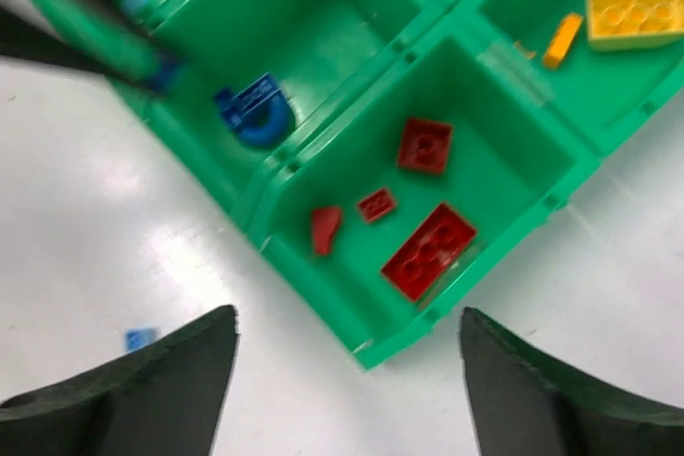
Q: Which horizontal direction should the yellow rectangular brick at (639, 17) be moved so that it is in the centre of the image, not off to one side? Answer in JSON.
A: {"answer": "left"}
Q: Is the gripper located right or left of the narrow orange wedge in the camera view? Answer in JSON.
A: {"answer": "left"}
